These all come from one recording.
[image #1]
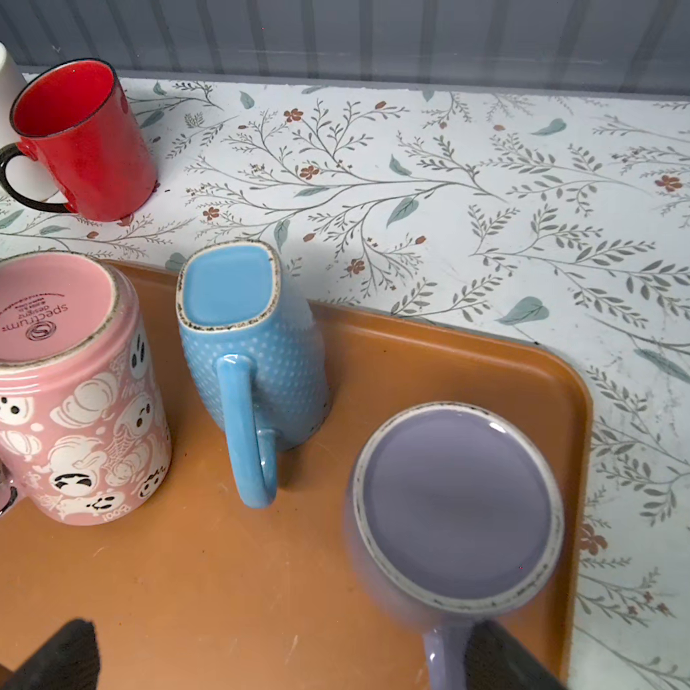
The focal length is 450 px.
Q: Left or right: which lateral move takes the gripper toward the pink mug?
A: left
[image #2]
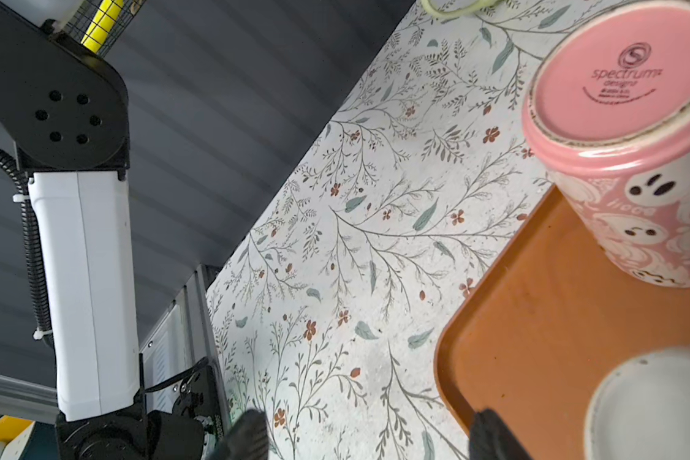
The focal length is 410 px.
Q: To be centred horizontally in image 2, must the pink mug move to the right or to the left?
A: left
